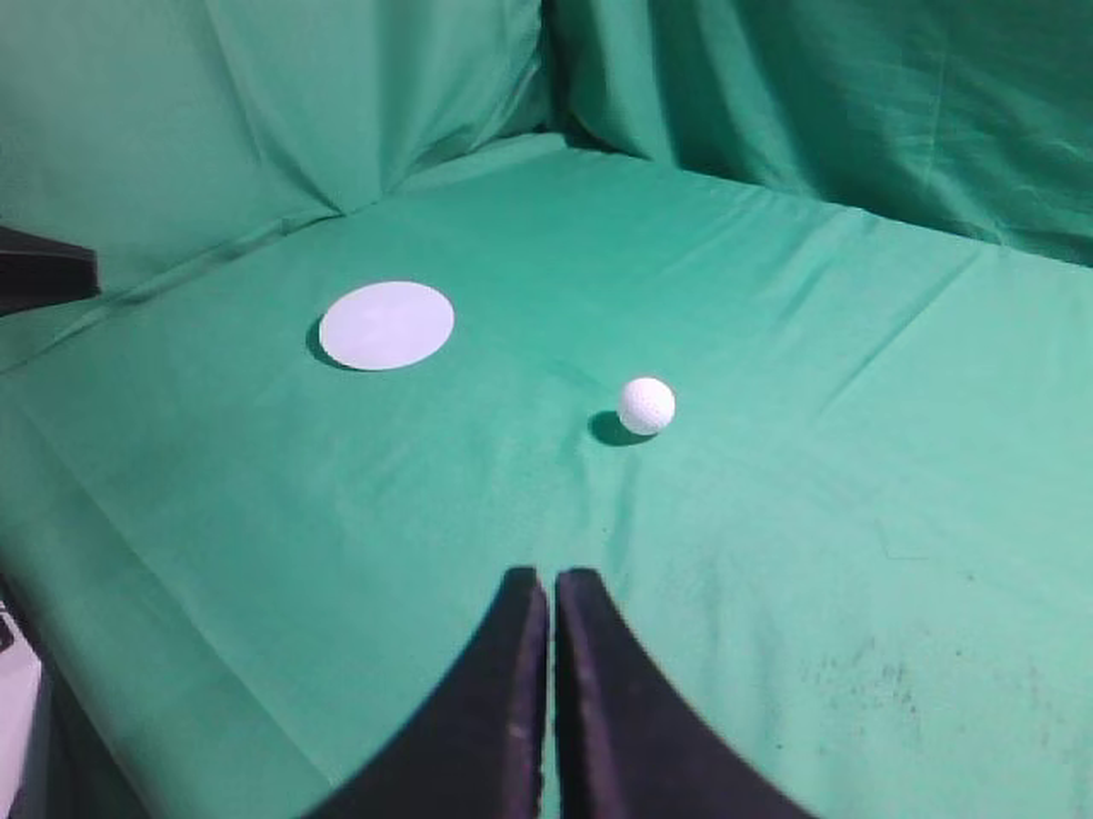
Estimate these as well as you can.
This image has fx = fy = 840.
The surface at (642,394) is thirty-four millimetres above the work surface.
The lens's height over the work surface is three hundred ninety-five millimetres.
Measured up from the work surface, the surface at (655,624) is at zero millimetres.
